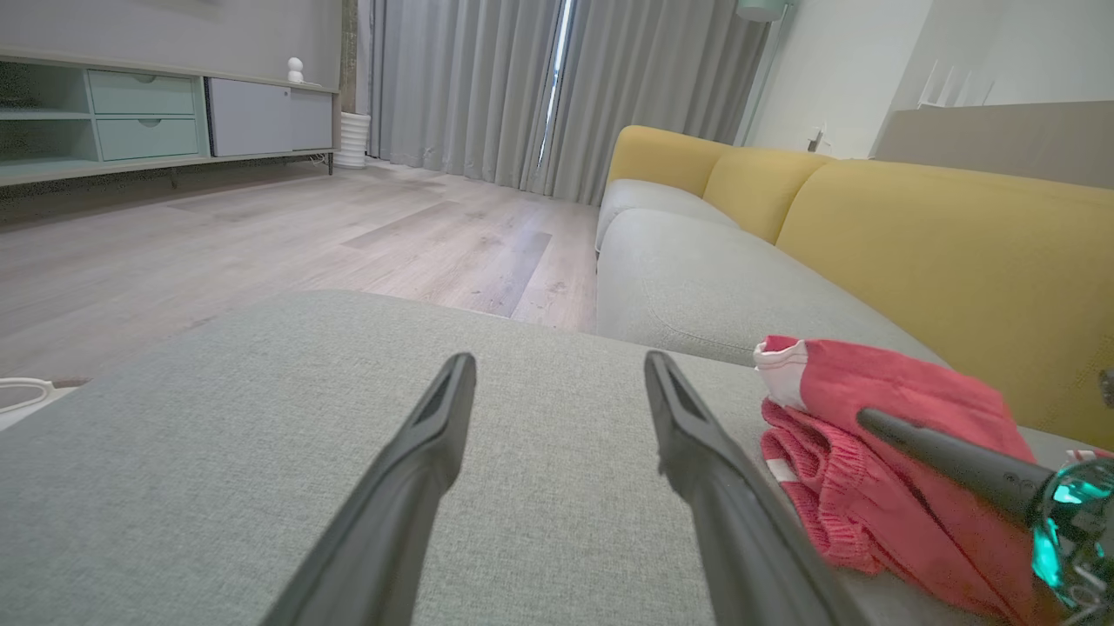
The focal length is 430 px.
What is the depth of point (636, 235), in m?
1.136
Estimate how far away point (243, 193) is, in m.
1.918
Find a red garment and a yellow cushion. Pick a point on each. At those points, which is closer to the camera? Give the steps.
Red garment: at (891, 518), depth ≈ 20.9 cm
Yellow cushion: at (755, 179), depth ≈ 185.1 cm
Depths: 20.9 < 185.1
Closer: red garment
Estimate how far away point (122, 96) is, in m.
1.330
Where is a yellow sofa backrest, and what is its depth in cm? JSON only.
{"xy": [972, 250], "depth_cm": 75.3}
